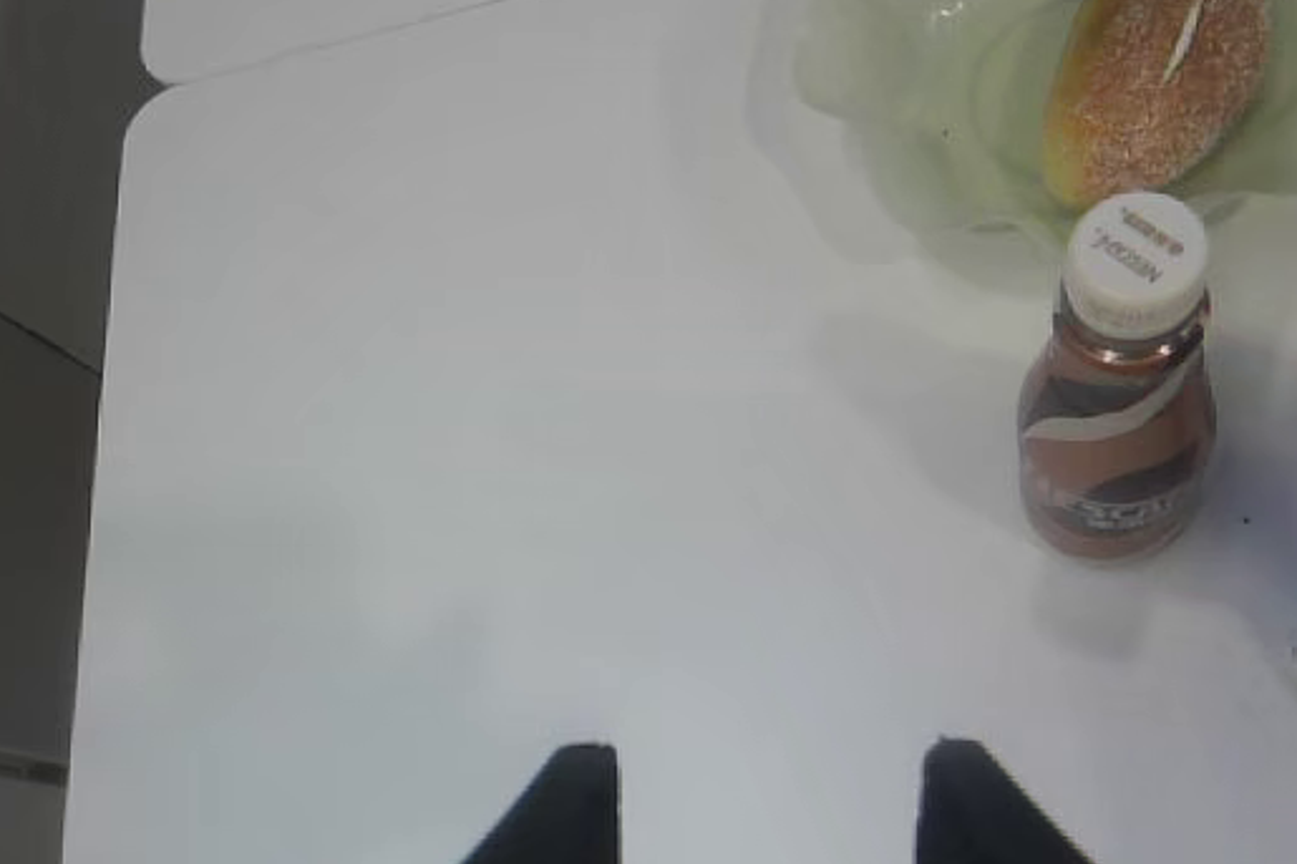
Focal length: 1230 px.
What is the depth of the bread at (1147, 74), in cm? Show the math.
Real size ~ 6.5 cm
Endpoints: (1067, 50), (1248, 105)
Size in the image = sqrt((1248 - 1067)**2 + (105 - 50)**2) = 189 px
Distance from the camera = focal length * real size / size in the image = 1230 * 6.5 / 189 = 42.3 cm
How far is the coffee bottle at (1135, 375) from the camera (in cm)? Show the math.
Real size ~ 4.7 cm
Endpoints: (1027, 380), (1205, 373)
Size in the image = sqrt((1205 - 1027)**2 + (380 - 373)**2) = 178 px
Distance from the camera = focal length * real size / size in the image = 1230 * 4.7 / 178 = 32.5 cm
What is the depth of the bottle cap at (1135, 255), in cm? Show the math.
Real size ~ 3.3 cm
Endpoints: (1135, 195), (1135, 338)
Size in the image = 338 - 195 = 143 px
Distance from the camera = focal length * real size / size in the image = 1230 * 3.3 / 143 = 28.4 cm
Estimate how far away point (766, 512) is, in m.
0.463
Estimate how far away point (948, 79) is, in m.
0.506
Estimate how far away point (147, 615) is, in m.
0.510
